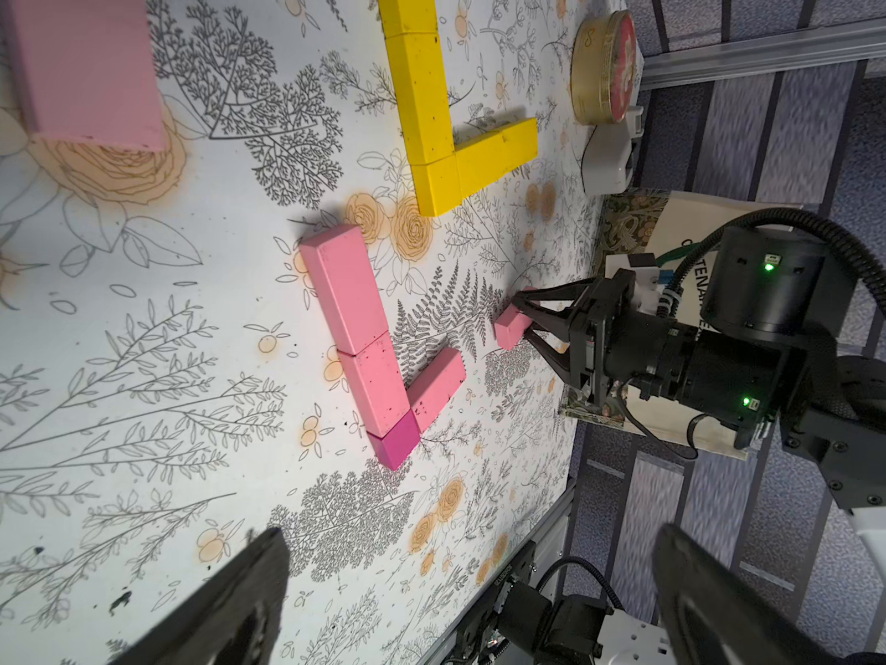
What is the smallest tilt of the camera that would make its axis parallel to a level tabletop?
36°
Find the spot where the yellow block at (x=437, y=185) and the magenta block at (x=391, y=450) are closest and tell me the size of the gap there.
12.5cm
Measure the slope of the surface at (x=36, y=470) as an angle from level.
0°
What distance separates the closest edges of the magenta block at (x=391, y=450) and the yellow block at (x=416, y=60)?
15.0cm
